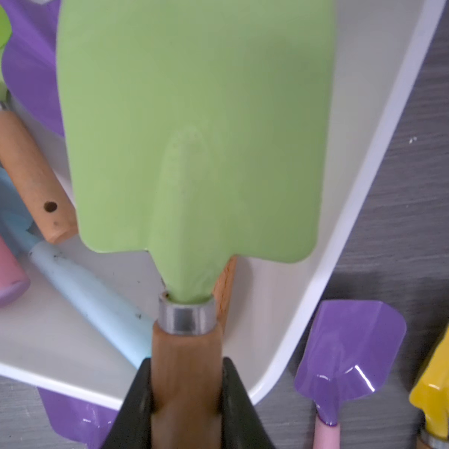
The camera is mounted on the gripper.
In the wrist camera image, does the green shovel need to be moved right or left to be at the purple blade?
right

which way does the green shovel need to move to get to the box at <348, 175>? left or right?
right

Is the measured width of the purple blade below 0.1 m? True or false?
True

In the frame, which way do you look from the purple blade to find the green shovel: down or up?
up

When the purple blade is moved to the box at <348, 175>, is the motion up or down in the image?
up

